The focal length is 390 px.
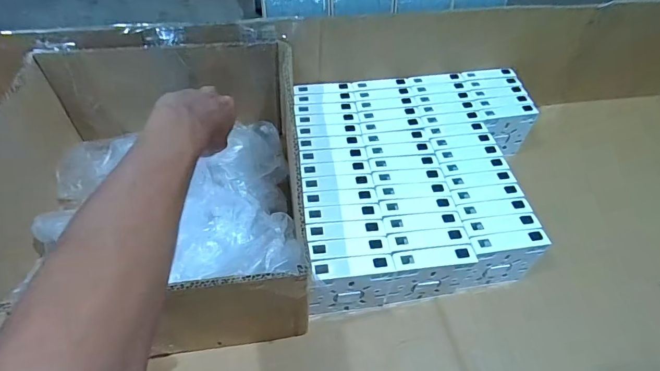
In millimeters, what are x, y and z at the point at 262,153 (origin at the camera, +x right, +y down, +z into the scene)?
(-93, -43, 533)

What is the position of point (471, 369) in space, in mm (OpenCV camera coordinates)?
(147, 192, 405)

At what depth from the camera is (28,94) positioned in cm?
45.1

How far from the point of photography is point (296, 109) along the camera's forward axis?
51.9 cm

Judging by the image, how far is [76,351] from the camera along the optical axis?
0.17 meters

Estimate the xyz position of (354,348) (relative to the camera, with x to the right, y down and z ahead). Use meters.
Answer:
(0.026, 0.172, 0.409)

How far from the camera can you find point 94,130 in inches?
21.57

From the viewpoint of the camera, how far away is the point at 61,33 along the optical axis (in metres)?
0.44

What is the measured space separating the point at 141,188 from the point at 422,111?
0.39 metres

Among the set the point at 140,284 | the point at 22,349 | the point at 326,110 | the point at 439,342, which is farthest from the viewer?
the point at 326,110

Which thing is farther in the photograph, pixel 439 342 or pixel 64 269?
pixel 439 342

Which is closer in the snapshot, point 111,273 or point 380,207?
point 111,273

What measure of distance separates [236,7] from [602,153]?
232.5 centimetres

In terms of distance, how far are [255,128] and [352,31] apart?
196 millimetres

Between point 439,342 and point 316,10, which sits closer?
point 439,342

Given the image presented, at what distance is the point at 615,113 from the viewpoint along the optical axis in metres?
0.89

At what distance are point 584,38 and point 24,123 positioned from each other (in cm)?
83.6

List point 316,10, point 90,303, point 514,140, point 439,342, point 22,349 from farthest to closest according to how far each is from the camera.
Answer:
1. point 316,10
2. point 514,140
3. point 439,342
4. point 90,303
5. point 22,349

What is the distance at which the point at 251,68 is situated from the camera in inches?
20.82

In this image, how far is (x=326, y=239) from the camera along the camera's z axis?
0.39 meters

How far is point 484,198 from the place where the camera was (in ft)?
1.45

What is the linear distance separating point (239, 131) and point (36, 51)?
0.24 meters

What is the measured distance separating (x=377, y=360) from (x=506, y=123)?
365 millimetres
